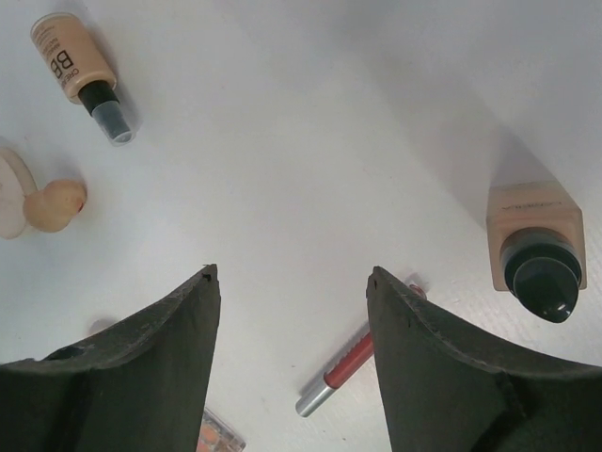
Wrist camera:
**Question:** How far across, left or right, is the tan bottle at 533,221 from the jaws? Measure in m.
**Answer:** Right: 0.088m

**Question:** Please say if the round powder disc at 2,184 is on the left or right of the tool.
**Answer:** Left

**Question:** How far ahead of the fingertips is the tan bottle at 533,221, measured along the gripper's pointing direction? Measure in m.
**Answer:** 0.013m

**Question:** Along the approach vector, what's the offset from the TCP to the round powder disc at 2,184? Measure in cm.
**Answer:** 19.0cm

